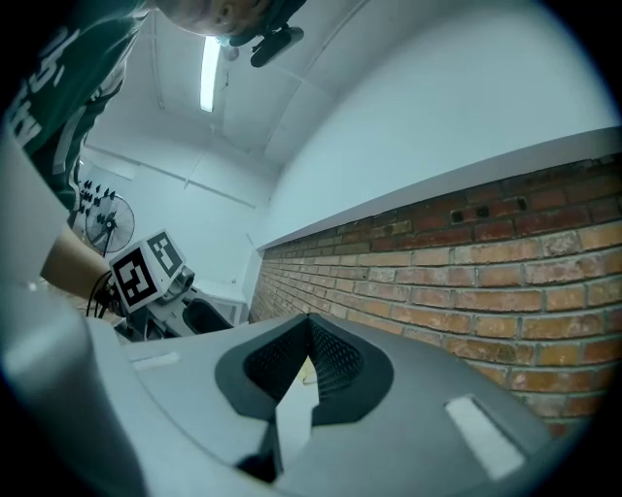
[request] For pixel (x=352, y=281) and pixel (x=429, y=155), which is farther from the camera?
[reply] Pixel (x=352, y=281).
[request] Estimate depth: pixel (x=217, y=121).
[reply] 182 centimeters.
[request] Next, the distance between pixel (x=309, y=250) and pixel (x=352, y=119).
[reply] 94 centimeters.
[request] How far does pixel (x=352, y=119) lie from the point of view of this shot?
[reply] 77 centimeters.
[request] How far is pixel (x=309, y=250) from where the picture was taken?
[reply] 102 centimeters.
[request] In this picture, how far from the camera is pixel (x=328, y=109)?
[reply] 140 centimeters.
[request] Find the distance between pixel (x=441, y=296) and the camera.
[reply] 31 centimeters.
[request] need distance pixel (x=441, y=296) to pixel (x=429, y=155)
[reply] 39 centimeters.
